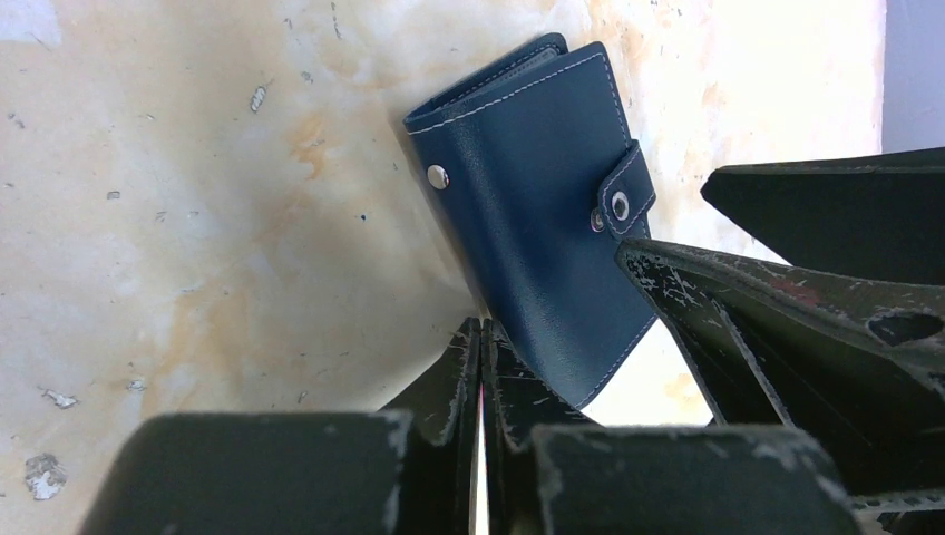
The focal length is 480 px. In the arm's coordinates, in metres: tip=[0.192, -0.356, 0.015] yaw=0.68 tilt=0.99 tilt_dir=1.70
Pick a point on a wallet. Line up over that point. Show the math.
Wallet: pixel (529, 155)
Where the gripper would land: (469, 327)
Error right in the image ≈ 0.007 m
Error up in the image ≈ 0.053 m
Image right, in the arm's axes = (cos(yaw), sin(yaw)) = (cos(0.68), sin(0.68)) = (0.778, 0.629)
Image up, in the arm's axes = (-sin(yaw), cos(yaw)) = (-0.629, 0.778)
Move = error right × image right + error up × image up = 0.007 × (0.778, 0.629) + 0.053 × (-0.629, 0.778) = (-0.028, 0.046) m
Goal = tip + move = (0.192, -0.356) + (-0.028, 0.046) = (0.164, -0.310) m
Distance to move = √((-0.028)² + 0.046²) = 0.054 m
Lined up to begin with (within 0.02 m)? 0.054 ≥ 0.02, so no
